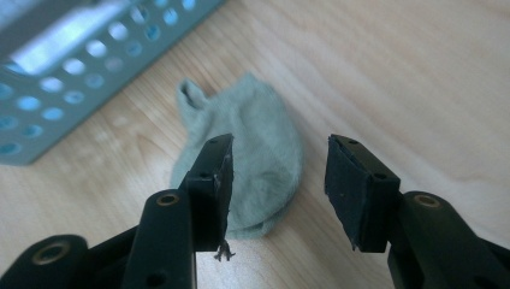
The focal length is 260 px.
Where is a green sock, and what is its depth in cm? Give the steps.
Location: (259, 145)
Opposite edges: (231, 239), (243, 75)
Size in pixels = √((243 - 231)² + (239 - 75)²) = 164 px
True size ≈ 8.7 cm
Depth = focal length · true size / size in pixels = 260 · 8.7 / 164 = 13.8 cm
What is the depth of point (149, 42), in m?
0.16
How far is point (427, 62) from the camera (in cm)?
15.9
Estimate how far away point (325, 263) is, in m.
0.14
